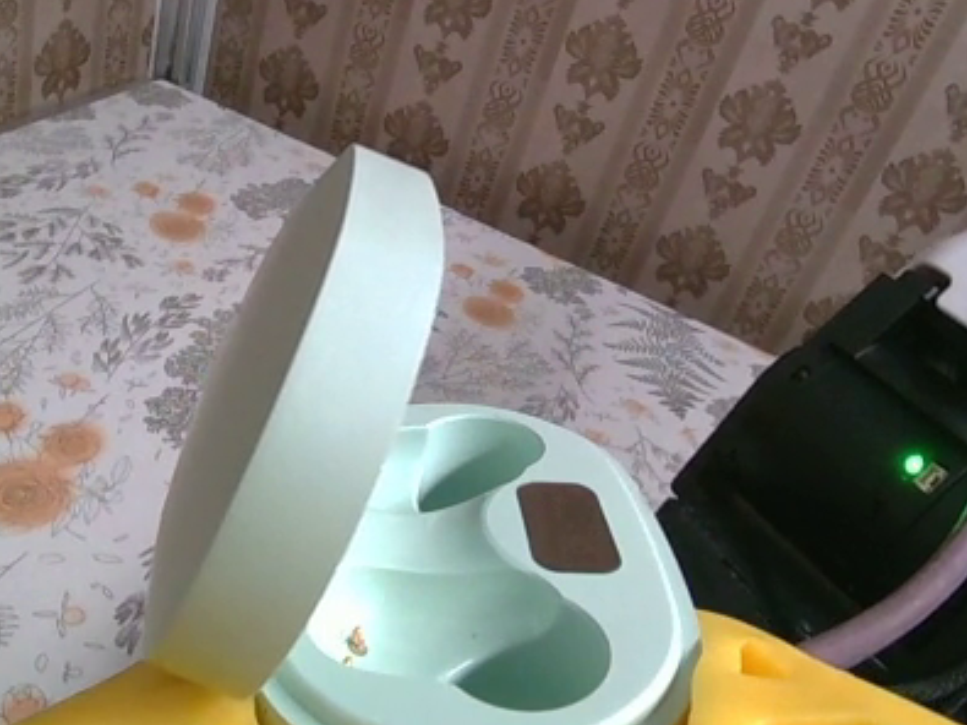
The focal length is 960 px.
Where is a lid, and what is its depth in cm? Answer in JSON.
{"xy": [309, 380], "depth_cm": 6.3}
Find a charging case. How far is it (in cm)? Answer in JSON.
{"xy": [439, 589], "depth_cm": 8.4}
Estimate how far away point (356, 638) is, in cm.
8.1
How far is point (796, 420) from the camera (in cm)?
24.1
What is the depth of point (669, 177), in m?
0.833
